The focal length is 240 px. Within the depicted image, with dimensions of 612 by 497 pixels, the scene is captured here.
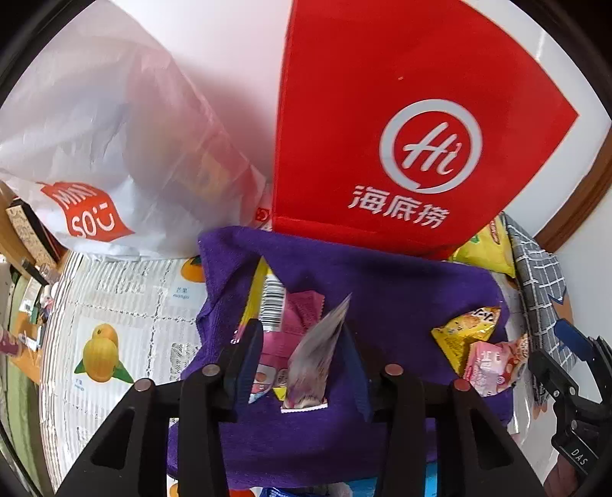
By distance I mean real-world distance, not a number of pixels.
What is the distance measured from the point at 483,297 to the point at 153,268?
0.398 meters

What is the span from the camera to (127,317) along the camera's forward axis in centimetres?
18.8

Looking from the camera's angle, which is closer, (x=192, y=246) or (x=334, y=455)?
(x=334, y=455)

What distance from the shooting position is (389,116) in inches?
4.72

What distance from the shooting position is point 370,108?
0.117 meters

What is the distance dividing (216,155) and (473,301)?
0.329 metres

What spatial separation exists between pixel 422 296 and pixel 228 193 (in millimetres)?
232

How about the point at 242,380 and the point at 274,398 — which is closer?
the point at 242,380

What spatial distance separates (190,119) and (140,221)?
0.086m

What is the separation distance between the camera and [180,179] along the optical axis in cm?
14.4

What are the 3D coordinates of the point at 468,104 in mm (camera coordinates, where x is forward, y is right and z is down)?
(96, 109, -105)

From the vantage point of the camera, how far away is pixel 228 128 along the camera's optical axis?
23.9 centimetres

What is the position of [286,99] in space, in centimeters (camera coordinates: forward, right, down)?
(11.6, -0.9, -10.1)

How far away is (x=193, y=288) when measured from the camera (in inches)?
8.50

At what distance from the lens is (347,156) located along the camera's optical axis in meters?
0.153

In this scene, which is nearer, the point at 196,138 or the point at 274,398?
the point at 196,138

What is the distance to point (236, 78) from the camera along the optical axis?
18.5 cm

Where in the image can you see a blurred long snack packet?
(312, 363)
